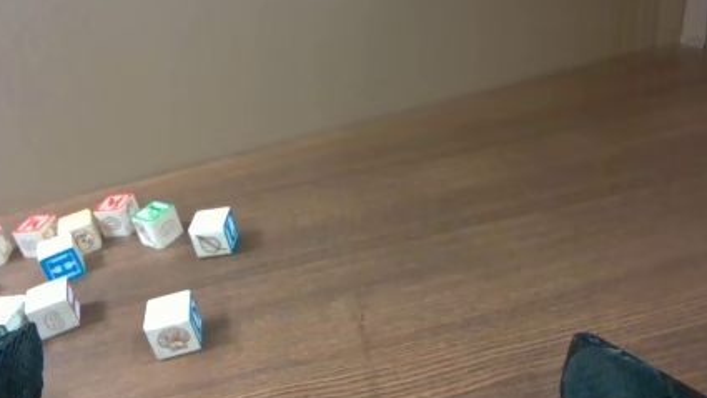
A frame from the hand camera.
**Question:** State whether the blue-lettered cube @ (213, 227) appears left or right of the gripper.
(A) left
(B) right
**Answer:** (A) left

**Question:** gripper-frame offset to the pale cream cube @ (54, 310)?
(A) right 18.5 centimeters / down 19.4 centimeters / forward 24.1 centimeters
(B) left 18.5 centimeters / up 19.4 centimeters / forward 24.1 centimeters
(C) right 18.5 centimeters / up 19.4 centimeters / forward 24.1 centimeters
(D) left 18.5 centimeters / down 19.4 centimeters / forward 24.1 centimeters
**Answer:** (D) left 18.5 centimeters / down 19.4 centimeters / forward 24.1 centimeters

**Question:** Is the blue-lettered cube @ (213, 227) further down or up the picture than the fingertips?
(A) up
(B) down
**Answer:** (A) up

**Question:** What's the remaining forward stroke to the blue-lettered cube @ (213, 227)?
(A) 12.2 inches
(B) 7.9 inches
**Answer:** (A) 12.2 inches

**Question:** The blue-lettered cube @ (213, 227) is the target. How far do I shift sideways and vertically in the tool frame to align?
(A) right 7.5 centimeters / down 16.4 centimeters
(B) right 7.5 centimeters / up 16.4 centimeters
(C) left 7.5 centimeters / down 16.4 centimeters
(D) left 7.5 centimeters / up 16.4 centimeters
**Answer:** (C) left 7.5 centimeters / down 16.4 centimeters

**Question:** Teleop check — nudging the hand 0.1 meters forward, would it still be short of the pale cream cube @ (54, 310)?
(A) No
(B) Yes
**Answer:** (B) Yes

